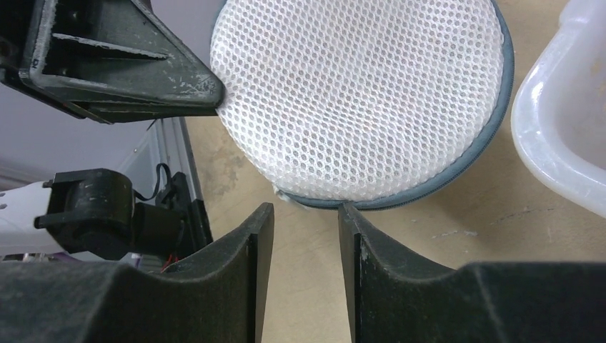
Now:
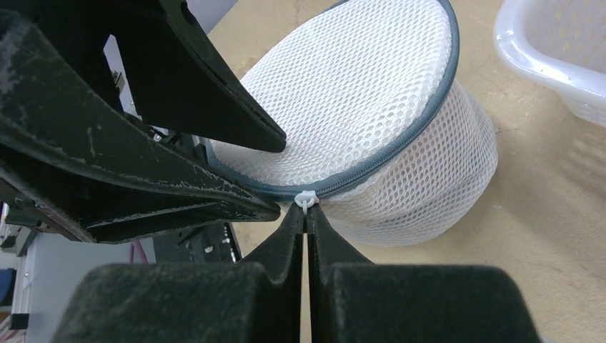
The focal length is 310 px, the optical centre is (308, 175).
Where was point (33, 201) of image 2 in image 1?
out of view
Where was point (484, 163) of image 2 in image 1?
hidden
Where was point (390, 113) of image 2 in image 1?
hidden
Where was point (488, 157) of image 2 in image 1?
hidden
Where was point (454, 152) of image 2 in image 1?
hidden
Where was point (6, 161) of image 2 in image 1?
moved
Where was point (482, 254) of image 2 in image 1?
out of view
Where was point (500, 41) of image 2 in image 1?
[522, 140]
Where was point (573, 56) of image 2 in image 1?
out of view
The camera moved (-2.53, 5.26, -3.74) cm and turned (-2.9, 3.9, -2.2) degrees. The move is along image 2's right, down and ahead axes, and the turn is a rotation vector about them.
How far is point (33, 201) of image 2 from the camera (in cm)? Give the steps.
In image 1: out of view, so can't triangulate
Estimated depth ≈ 9.0 cm
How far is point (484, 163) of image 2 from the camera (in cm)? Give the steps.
In image 1: hidden, so can't triangulate
Estimated depth ≈ 19.4 cm
